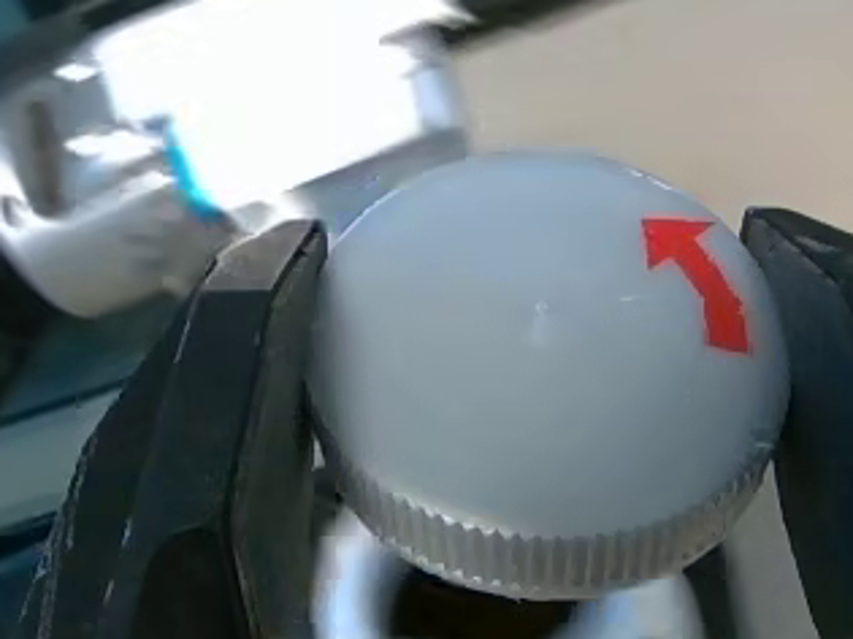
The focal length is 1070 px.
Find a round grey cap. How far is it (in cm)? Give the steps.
Location: (532, 337)
Endpoints: (312, 376), (786, 376)
Size in pixels = 786 − 312 = 474 px
True size ≈ 4.8 cm
Depth = focal length × true size ÷ size in pixels = 1070 × 4.8 ÷ 474 = 10.8 cm
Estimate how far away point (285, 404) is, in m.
0.10
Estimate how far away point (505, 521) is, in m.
0.10
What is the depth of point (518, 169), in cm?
12.2
